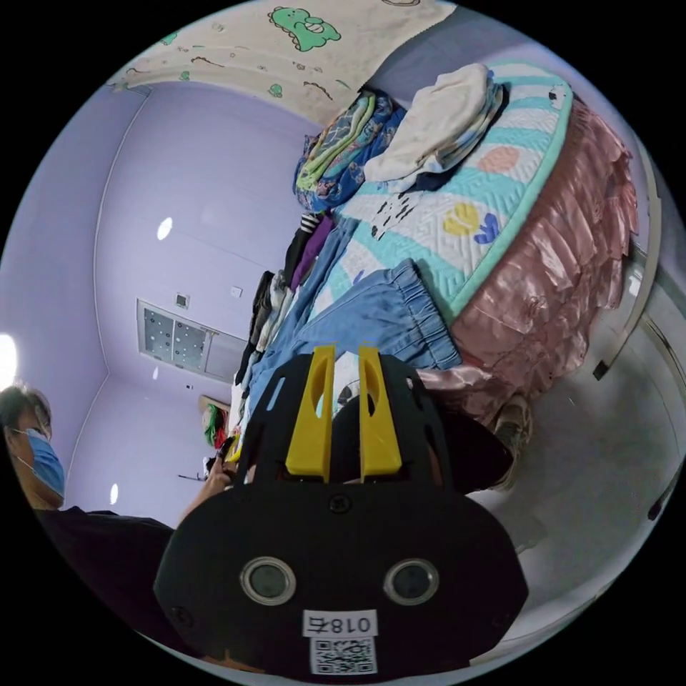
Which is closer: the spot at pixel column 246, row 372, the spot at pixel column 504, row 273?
spot at pixel column 504, row 273
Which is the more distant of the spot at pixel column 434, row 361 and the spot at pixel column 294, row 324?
spot at pixel column 294, row 324
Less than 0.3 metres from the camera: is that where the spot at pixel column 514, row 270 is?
Yes
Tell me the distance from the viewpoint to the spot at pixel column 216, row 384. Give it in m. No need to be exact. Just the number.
2.25
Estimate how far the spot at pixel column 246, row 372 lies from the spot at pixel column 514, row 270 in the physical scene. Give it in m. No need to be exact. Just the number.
1.09
